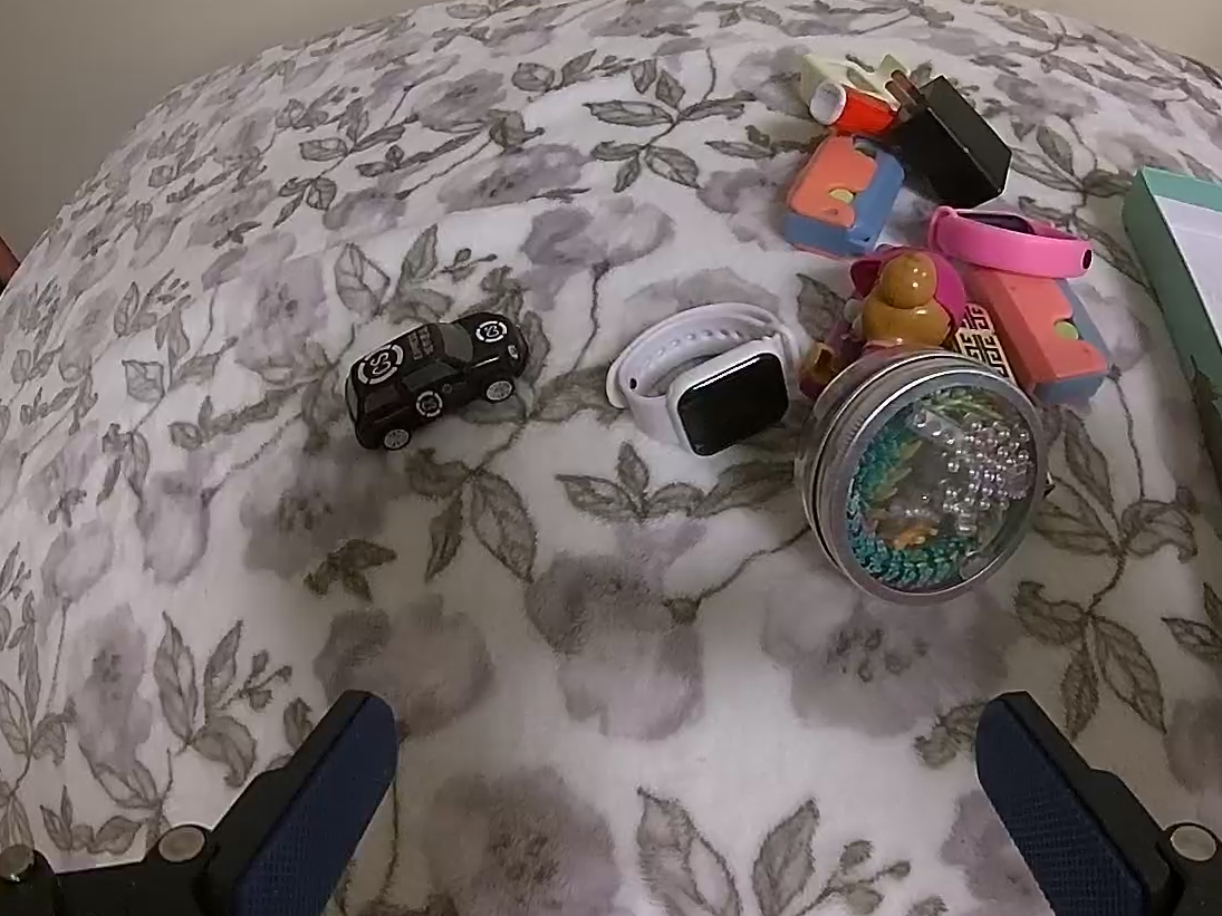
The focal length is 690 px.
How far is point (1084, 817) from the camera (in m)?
0.07
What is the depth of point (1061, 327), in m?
0.22
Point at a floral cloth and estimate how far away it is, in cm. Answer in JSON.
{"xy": [688, 895], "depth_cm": 16.7}
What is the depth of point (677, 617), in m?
0.20
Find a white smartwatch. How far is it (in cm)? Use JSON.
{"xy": [700, 382], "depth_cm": 20.5}
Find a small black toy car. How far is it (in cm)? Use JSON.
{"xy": [434, 372], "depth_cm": 22.9}
